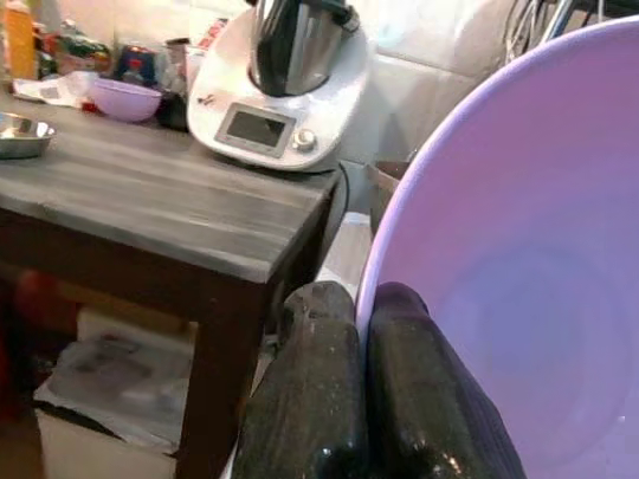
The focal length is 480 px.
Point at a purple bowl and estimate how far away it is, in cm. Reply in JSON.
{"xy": [122, 101], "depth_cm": 92.1}
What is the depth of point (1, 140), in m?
0.535
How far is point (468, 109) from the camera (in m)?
0.082
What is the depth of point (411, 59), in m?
1.006
